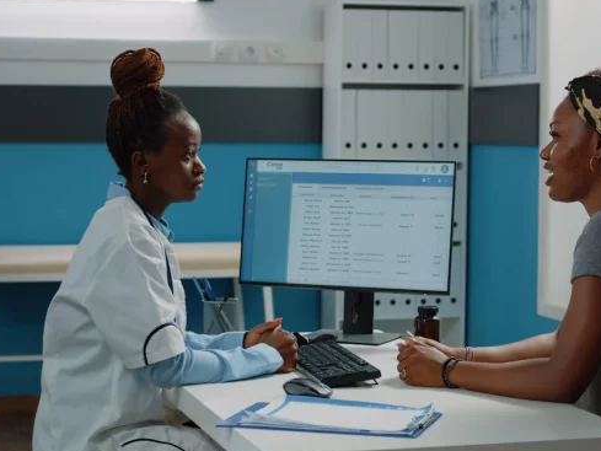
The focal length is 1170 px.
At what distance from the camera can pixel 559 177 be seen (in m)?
2.00

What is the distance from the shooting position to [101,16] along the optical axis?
4.65 m

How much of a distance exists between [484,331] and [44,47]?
2.05 metres

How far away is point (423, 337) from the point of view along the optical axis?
229cm

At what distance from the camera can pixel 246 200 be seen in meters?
2.61

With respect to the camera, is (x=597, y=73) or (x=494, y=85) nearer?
(x=597, y=73)

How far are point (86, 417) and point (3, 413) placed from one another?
113 inches

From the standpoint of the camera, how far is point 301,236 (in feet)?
8.48

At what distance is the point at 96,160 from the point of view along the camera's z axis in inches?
184

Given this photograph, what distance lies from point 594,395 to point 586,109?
47 cm

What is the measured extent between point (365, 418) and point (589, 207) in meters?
0.58

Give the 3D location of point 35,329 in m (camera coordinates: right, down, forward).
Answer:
(-1.06, 0.42, 4.66)

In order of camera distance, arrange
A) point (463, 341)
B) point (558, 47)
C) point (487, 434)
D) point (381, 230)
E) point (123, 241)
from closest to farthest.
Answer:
1. point (487, 434)
2. point (123, 241)
3. point (381, 230)
4. point (558, 47)
5. point (463, 341)

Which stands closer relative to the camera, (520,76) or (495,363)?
(495,363)

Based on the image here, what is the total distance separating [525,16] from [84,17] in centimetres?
171

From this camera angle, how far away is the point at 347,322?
257cm

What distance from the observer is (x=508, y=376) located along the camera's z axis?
1907mm

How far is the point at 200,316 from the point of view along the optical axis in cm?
491

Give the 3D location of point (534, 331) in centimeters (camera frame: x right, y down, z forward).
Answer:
(84, 38, 422)

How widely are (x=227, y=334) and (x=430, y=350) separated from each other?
1.43ft

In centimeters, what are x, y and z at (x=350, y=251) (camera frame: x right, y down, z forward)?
(11, 6, 256)

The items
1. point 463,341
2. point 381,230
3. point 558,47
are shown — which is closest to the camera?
point 381,230

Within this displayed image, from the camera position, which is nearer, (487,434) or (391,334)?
(487,434)
